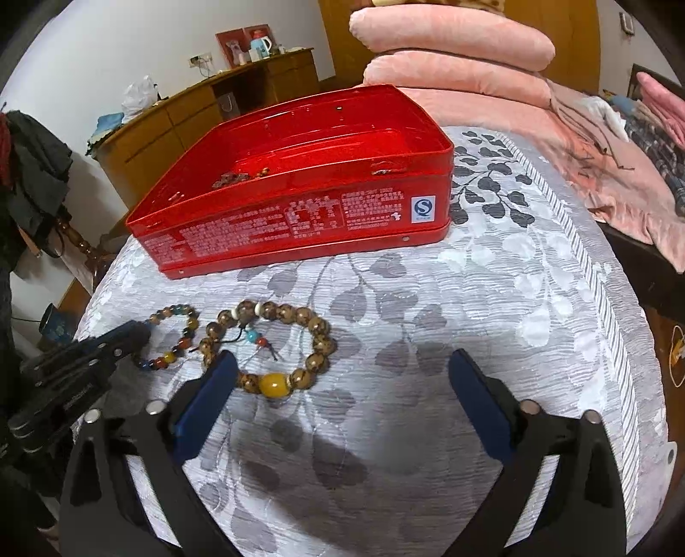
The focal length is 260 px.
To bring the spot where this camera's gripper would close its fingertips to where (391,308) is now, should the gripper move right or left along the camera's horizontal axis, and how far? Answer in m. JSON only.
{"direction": "right", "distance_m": 0.026}

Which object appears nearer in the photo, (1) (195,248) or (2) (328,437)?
(2) (328,437)

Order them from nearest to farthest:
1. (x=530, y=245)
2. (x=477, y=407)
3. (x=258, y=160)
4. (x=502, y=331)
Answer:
1. (x=477, y=407)
2. (x=502, y=331)
3. (x=530, y=245)
4. (x=258, y=160)

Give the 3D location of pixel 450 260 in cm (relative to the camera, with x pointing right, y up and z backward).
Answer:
(6.9, 1.3, -16.1)

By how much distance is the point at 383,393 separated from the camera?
119 millimetres

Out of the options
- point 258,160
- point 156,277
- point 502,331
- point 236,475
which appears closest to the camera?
point 236,475

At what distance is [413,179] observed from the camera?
0.441ft

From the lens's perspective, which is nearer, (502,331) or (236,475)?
(236,475)

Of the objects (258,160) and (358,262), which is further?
(258,160)

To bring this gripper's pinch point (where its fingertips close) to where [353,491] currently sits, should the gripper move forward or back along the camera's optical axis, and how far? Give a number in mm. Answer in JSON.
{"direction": "back", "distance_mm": 38}

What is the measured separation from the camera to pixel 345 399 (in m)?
0.120

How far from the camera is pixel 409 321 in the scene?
0.140m

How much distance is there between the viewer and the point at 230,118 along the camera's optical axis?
4.915ft

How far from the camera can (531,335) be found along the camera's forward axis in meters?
0.118

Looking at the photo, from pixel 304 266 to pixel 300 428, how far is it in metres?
0.106

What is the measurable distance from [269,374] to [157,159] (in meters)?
1.603

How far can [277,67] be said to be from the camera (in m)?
1.614

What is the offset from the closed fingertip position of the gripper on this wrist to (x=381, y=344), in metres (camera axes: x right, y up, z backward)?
(0.019, 0.003, -0.006)

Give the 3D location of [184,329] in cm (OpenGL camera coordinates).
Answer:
(-11.3, -3.4, -15.9)

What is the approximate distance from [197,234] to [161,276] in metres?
0.092

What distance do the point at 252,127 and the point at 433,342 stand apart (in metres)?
0.339

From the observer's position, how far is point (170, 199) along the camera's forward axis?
0.691 feet

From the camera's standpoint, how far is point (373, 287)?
159 millimetres

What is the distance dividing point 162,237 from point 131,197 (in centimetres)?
165.6

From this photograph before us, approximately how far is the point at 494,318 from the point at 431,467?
86 mm

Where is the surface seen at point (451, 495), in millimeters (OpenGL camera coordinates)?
(48, -95, -80)

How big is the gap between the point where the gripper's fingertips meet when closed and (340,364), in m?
0.008
